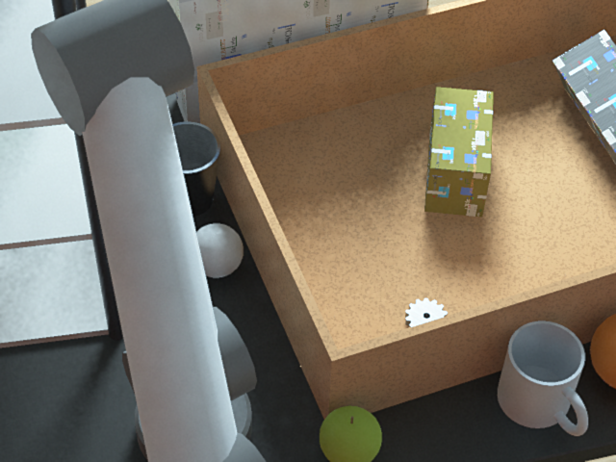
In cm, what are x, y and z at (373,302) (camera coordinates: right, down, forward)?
(6.9, 7.5, 141.9)

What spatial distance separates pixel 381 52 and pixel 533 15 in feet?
0.637

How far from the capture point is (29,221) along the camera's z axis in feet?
4.150

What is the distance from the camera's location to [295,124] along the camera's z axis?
5.156ft

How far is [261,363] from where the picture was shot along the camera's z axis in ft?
4.506

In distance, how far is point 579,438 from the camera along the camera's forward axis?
1328mm

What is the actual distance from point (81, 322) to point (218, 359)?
0.454m

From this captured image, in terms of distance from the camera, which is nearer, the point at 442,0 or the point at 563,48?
the point at 563,48

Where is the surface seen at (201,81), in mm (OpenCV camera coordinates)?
(-115, -162, 1459)

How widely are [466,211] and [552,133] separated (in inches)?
6.58

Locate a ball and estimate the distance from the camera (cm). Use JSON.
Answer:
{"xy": [219, 249], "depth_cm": 139.7}

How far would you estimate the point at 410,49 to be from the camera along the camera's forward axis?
61.21 inches

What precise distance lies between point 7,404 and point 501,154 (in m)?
0.619

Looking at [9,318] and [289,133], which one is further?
[289,133]

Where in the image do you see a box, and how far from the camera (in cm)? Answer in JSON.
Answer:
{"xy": [459, 152], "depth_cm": 145.1}

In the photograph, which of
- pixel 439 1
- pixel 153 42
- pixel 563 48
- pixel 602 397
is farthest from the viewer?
pixel 439 1

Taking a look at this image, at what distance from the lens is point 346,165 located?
5.036 feet

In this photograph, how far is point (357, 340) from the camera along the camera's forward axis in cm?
138.9

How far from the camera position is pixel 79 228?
126.1 centimetres
